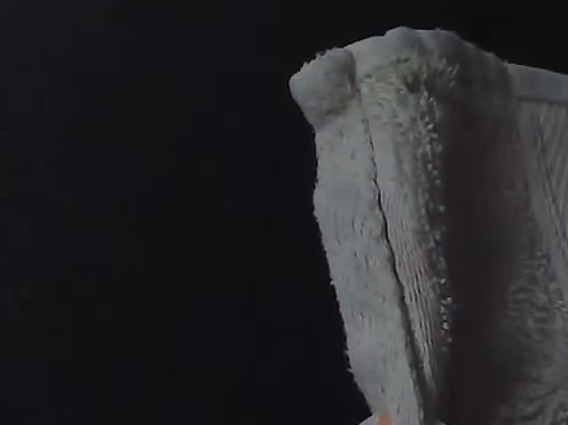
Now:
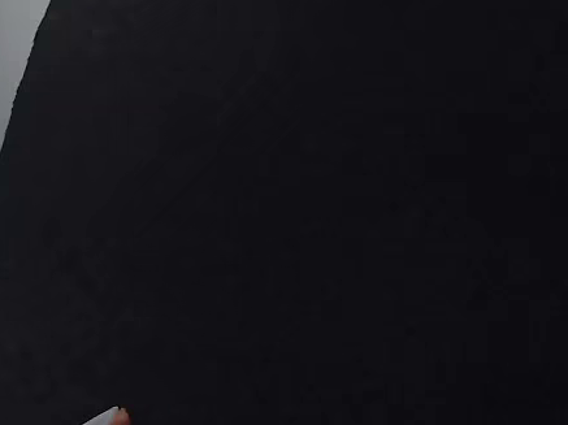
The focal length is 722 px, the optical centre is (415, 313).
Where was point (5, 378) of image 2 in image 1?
out of view
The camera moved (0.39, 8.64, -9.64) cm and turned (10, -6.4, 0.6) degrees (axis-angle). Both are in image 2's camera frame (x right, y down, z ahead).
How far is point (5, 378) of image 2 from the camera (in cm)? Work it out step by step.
Same point in image 1: out of view, so can't triangulate
Depth by eye ~ 21.7 cm
